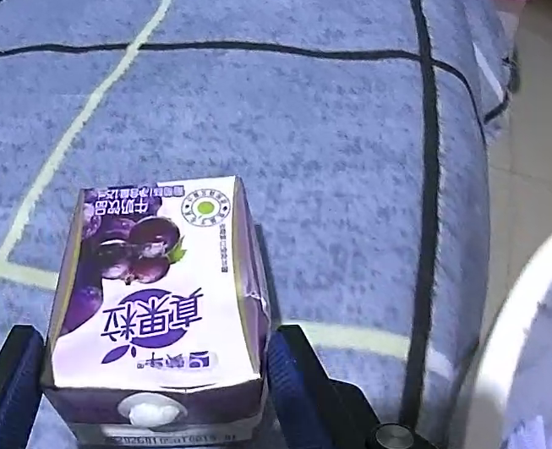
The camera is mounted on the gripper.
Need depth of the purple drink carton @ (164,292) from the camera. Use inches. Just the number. 5
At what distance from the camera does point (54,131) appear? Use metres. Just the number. 0.23
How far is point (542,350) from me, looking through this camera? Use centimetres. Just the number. 20
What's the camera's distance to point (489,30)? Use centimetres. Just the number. 40
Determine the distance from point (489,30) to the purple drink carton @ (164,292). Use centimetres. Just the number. 39
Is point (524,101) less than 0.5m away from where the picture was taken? No.
